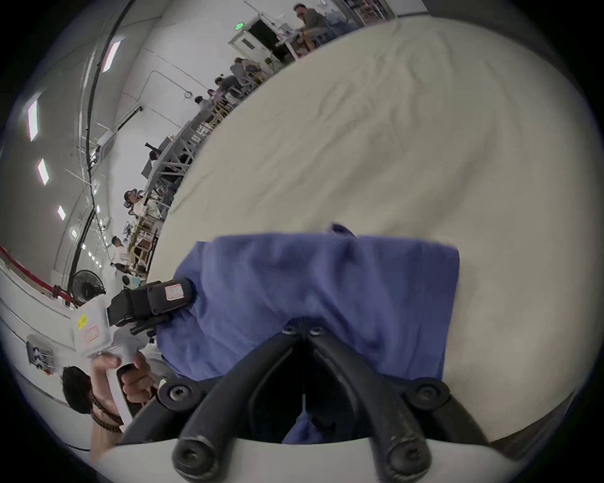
**Question:** Determine whether point 432,221 or point 399,111 is closer to the camera.
(A) point 432,221
(B) point 399,111
**Answer:** (A)

**Question:** need distance point 432,221 to point 278,122
(A) 183 millimeters
(B) 378 millimeters
**Answer:** (B)

**Question:** What's the distance between point 169,229 and point 180,300?
(A) 1049 millimeters
(B) 2522 millimeters
(C) 1627 millimeters
(D) 676 millimeters
**Answer:** (D)

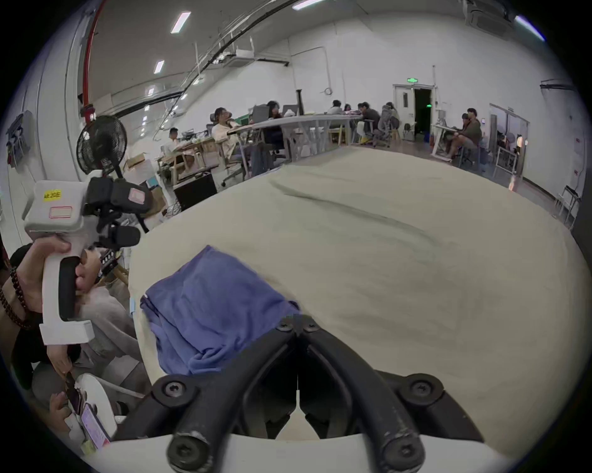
**Question:** Determine whether point 340,132 or point 391,229 is closer to the camera.
(A) point 391,229
(B) point 340,132
**Answer:** (A)

**Question:** need distance point 391,229 to point 253,163
(A) 3725 millimeters
(B) 1186 millimeters
(C) 6603 millimeters
(D) 2102 millimeters
**Answer:** (D)

**Question:** What's the distance between point 251,138 and point 263,116?
(A) 148 millimeters
(B) 69 millimeters
(C) 320 millimeters
**Answer:** (C)

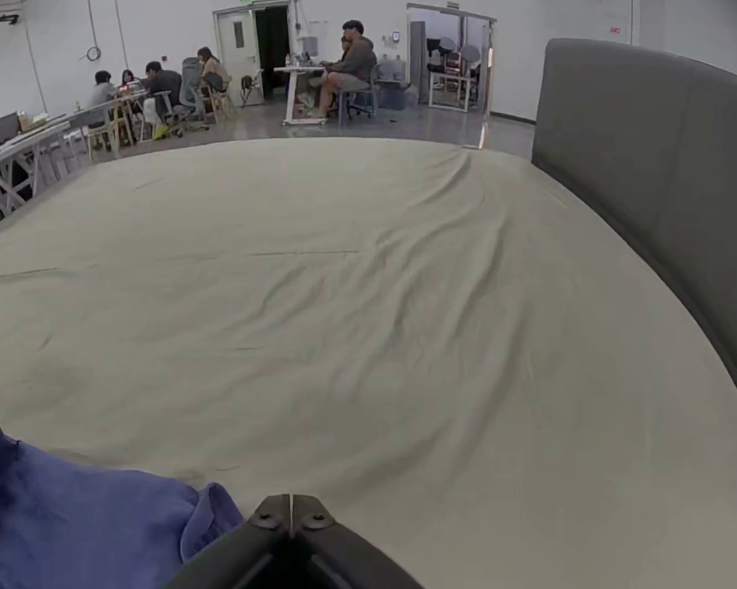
**Question:** Determine whether point 504,235 or point 313,265 is closer to the camera.
(A) point 504,235
(B) point 313,265
**Answer:** (B)

**Question:** need distance point 517,133 to point 504,235
(A) 12202 millimeters
(B) 5897 millimeters
**Answer:** (B)

**Question:** What's the distance between point 133,381 and point 313,265?
(A) 539 millimeters
(B) 90 millimeters
(C) 164 millimeters
(D) 297 millimeters
**Answer:** (D)

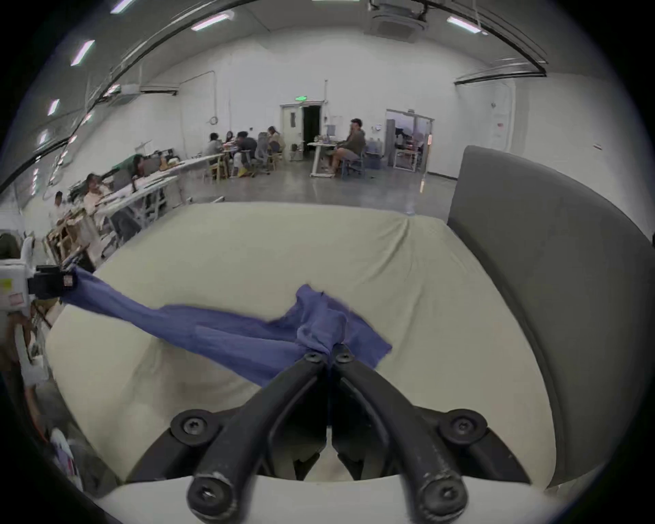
**Question:** Determine whether point 477,280 or point 245,359 is closer to the camera.
(A) point 477,280
(B) point 245,359
**Answer:** (B)

**Question:** need distance point 273,125 to point 334,96
(A) 5026 millimeters
(B) 1557 millimeters
(C) 3400 millimeters
(D) 2301 millimeters
**Answer:** (D)

**Question:** What's the distance between point 176,142 and point 245,359?
(A) 5943 millimeters
(B) 15766 millimeters
(C) 25679 millimeters
(D) 9680 millimeters
**Answer:** (D)

